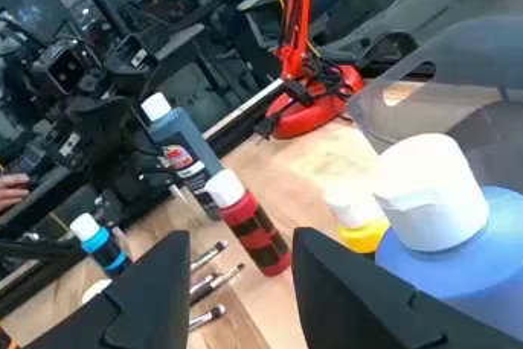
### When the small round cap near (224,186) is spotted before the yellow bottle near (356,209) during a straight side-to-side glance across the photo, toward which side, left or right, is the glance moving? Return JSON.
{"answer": "right"}

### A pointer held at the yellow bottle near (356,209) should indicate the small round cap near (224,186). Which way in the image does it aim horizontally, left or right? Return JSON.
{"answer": "left"}

